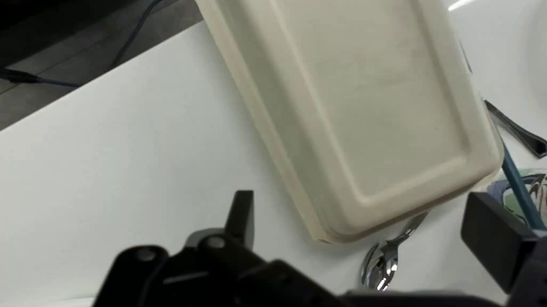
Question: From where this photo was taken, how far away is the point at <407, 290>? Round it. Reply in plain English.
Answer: 36cm from the camera.

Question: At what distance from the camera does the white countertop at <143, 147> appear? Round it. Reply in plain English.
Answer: It's about 29cm away.

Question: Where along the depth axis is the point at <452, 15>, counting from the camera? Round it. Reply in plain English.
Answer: Close to 35cm.

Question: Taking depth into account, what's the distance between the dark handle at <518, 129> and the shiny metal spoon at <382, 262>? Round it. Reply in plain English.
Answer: Close to 19cm.

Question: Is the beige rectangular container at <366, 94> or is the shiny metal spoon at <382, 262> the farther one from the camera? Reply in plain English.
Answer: Farther: the shiny metal spoon

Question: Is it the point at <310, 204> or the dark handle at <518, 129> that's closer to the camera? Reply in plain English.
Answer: Pretty sure it's the point at <310, 204>.

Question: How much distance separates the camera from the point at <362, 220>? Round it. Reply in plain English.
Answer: The point at <362, 220> sits about 25cm away.

